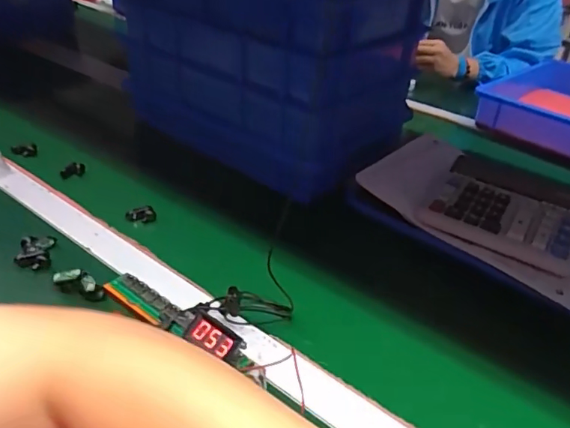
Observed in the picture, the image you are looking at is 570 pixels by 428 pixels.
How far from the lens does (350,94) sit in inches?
26.40

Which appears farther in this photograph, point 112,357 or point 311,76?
point 311,76

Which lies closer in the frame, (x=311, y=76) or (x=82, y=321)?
(x=82, y=321)

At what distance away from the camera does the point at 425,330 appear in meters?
0.54

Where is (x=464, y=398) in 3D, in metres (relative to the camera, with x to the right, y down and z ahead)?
(0.172, 0.176, 0.483)

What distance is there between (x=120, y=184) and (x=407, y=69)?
48.4 cm

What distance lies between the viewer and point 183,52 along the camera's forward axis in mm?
713

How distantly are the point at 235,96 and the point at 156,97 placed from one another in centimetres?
14.5

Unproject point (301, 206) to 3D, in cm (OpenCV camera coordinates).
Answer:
(2.4, -1.1, 72.2)

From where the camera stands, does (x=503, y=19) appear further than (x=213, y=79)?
Yes

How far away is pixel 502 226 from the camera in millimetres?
605

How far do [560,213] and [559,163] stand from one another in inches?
11.32

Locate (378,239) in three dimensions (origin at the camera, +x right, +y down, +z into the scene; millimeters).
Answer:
(131, 35, 694)

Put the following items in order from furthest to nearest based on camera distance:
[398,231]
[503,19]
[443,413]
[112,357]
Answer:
[503,19]
[398,231]
[443,413]
[112,357]

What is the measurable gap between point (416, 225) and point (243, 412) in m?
0.43

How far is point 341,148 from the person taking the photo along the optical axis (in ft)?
2.33

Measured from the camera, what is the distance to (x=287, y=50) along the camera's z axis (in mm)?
603

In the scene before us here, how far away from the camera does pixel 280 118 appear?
2.210 ft

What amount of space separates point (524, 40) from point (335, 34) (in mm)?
842

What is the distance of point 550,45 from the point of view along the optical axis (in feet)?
3.82

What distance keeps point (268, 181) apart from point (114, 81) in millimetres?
498

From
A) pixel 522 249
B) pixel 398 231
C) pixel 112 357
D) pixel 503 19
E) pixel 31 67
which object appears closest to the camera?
pixel 112 357

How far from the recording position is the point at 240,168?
29.66 inches
